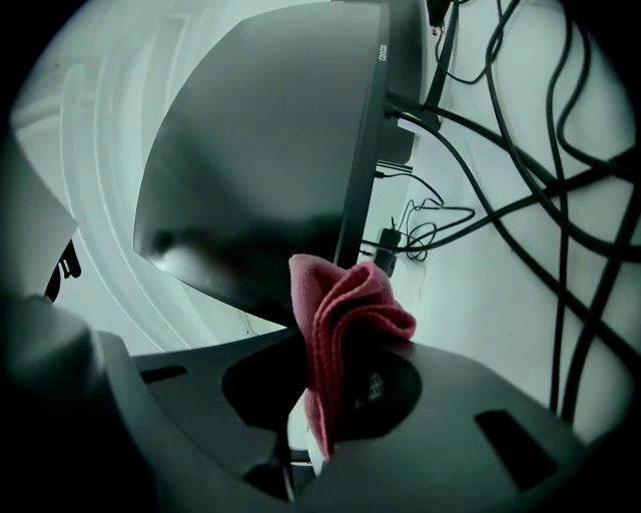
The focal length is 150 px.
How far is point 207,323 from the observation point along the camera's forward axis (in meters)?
1.134

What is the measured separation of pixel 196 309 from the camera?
3.324ft

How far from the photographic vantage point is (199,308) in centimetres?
103.4
